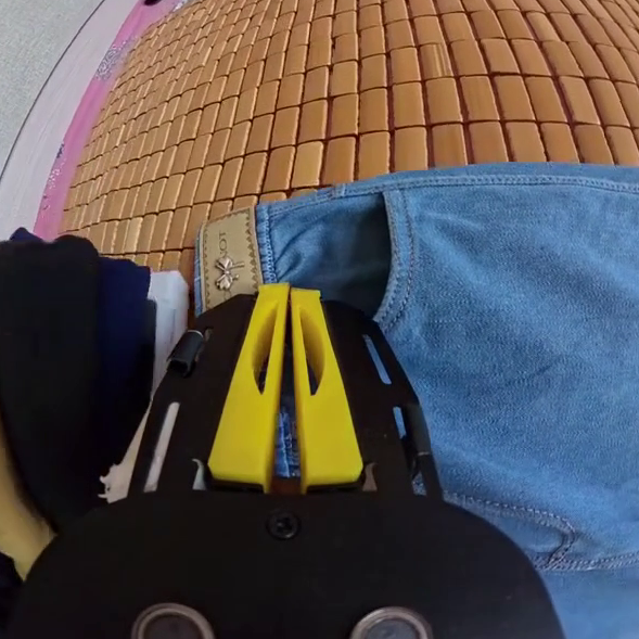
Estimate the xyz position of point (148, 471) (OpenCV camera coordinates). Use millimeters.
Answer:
(-38, 36, 59)

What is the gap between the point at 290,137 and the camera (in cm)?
21.7

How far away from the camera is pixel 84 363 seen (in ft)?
0.382

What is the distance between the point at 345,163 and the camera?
0.196 m

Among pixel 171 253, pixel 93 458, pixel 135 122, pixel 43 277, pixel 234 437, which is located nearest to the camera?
pixel 234 437

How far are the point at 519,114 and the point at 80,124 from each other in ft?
2.521

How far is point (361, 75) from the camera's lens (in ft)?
0.650

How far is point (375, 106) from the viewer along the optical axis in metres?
0.191

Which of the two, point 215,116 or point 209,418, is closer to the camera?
point 209,418

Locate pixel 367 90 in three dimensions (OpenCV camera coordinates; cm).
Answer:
(4.1, -17.8, 19.7)

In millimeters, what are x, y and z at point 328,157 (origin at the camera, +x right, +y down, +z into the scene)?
(8, -117, 203)

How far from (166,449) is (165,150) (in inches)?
13.47

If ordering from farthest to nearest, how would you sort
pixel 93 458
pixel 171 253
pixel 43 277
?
pixel 171 253 > pixel 93 458 > pixel 43 277

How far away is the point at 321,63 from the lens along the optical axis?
0.215 meters

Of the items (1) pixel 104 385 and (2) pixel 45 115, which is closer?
(1) pixel 104 385

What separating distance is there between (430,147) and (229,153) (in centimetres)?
17.5

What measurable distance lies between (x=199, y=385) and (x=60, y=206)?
0.592 metres

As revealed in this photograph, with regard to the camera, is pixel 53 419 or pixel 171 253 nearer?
pixel 53 419

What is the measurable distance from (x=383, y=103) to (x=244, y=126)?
130 mm

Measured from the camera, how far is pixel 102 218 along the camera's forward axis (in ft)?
1.059

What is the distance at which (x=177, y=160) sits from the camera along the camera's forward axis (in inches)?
10.72

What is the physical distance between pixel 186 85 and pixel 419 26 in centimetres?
28.9

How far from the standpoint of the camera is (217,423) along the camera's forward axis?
71mm
